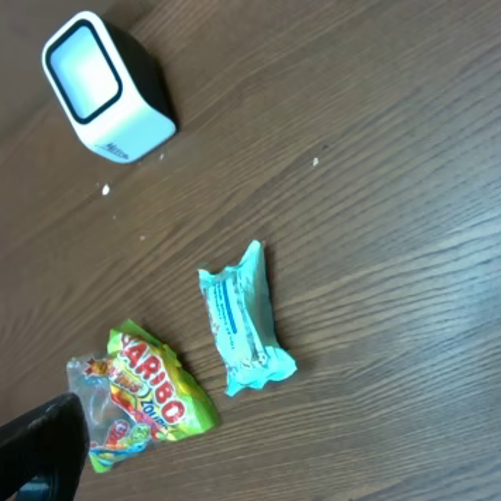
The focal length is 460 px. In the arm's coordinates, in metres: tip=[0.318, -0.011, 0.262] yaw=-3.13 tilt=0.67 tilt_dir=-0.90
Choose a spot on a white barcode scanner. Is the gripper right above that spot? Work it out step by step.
White barcode scanner: pixel (103, 75)
Where the gripper would land: (467, 327)
Gap right in the image ≈ -0.322 m
Gap up in the image ≈ 0.234 m
Image right, in the arm's axes = (cos(yaw), sin(yaw)) = (cos(-3.13), sin(-3.13)) = (-1.000, -0.012)
Image up, in the arm's axes = (-sin(yaw), cos(yaw)) = (0.012, -1.000)
Move = gap right · image right + gap up · image up = -0.322 · (-1.000, -0.012) + 0.234 · (0.012, -1.000) = (0.325, -0.230) m
Target = tip + move = (0.318, -0.011) + (0.325, -0.230) = (0.643, -0.241) m
Length of the move = √(0.325² + (-0.230)²) = 0.398 m
Lined up (within 0.02 m)? 0.398 ≥ 0.02, so no
